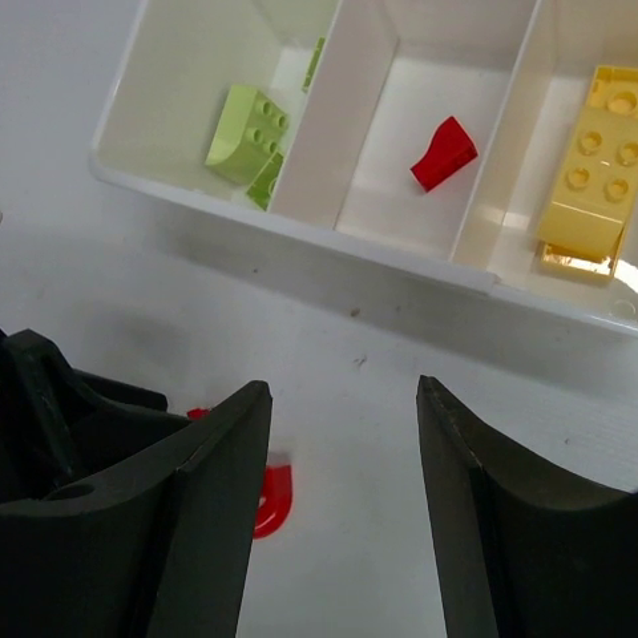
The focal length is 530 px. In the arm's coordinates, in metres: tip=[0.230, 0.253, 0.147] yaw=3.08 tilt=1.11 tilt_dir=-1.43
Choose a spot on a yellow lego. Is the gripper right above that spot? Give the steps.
Yellow lego: pixel (600, 180)
Where the gripper would land: (446, 405)
Error right in the image ≈ 0.077 m
Error up in the image ≈ 0.088 m
Image right, in the arm's axes = (cos(yaw), sin(yaw)) = (cos(3.08), sin(3.08)) = (-0.998, 0.062)
Image up, in the arm's axes = (-sin(yaw), cos(yaw)) = (-0.062, -0.998)
Move = error right × image right + error up × image up = 0.077 × (-0.998, 0.062) + 0.088 × (-0.062, -0.998) = (-0.082, -0.083) m
New position = tip + move = (0.230, 0.253) + (-0.082, -0.083) = (0.148, 0.170) m
Distance to move = √((-0.082)² + (-0.083)²) = 0.117 m
Lined up (within 0.02 m)? 0.117 ≥ 0.02, so no
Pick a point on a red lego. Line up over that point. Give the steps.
Red lego: pixel (452, 149)
Where the gripper would land: (446, 405)
Error right in the image ≈ 0.015 m
Error up in the image ≈ 0.120 m
Image right, in the arm's axes = (cos(yaw), sin(yaw)) = (cos(3.08), sin(3.08)) = (-0.998, 0.062)
Image up, in the arm's axes = (-sin(yaw), cos(yaw)) = (-0.062, -0.998)
Move = error right × image right + error up × image up = 0.015 × (-0.998, 0.062) + 0.120 × (-0.062, -0.998) = (-0.022, -0.119) m
New position = tip + move = (0.230, 0.253) + (-0.022, -0.119) = (0.208, 0.134) m
Distance to move = √((-0.022)² + (-0.119)²) = 0.121 m
Lined up before moving (within 0.02 m)? 0.121 ≥ 0.02, so no
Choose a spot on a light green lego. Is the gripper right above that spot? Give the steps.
Light green lego: pixel (254, 125)
Where the gripper would land: (446, 405)
Error right in the image ≈ -0.093 m
Error up in the image ≈ 0.154 m
Image right, in the arm's axes = (cos(yaw), sin(yaw)) = (cos(3.08), sin(3.08)) = (-0.998, 0.062)
Image up, in the arm's axes = (-sin(yaw), cos(yaw)) = (-0.062, -0.998)
Move = error right × image right + error up × image up = -0.093 × (-0.998, 0.062) + 0.154 × (-0.062, -0.998) = (0.083, -0.159) m
New position = tip + move = (0.230, 0.253) + (0.083, -0.159) = (0.313, 0.094) m
Distance to move = √(0.083² + (-0.159)²) = 0.179 m
Lined up (within 0.02 m)? 0.179 ≥ 0.02, so no
